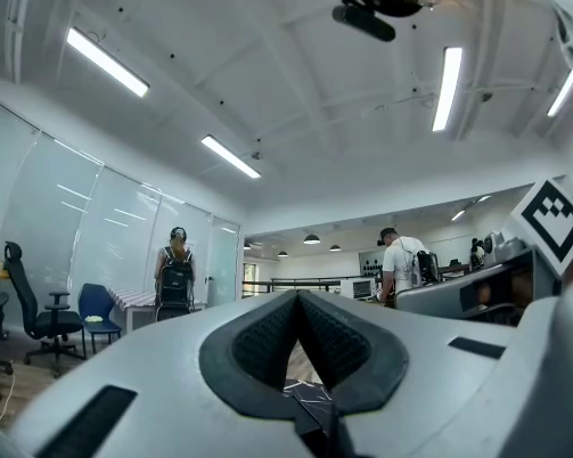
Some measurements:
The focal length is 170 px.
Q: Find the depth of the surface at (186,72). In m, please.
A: I'd estimate 1.705m.
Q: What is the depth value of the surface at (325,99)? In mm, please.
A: The camera is 2276mm from the surface at (325,99).
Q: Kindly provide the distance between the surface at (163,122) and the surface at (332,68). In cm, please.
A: About 296.7cm, straight-line.
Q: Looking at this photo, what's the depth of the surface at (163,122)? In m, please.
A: The camera is 2.373m from the surface at (163,122).
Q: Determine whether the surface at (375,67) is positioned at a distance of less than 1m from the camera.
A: no
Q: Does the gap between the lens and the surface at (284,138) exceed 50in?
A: yes
